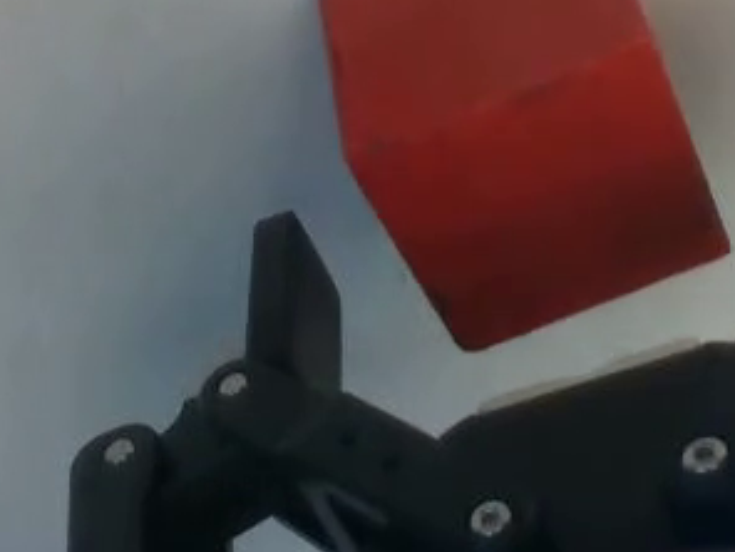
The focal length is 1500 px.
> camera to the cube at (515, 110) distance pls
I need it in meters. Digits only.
0.223
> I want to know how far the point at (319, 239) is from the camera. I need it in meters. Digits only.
0.300
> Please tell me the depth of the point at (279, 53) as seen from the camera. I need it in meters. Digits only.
0.270
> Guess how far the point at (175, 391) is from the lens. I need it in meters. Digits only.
0.326
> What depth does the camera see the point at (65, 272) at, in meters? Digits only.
0.299
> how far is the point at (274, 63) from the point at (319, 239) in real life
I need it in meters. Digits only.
0.042
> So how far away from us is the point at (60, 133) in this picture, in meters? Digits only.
0.276
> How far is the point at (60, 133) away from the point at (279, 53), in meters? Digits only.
0.043
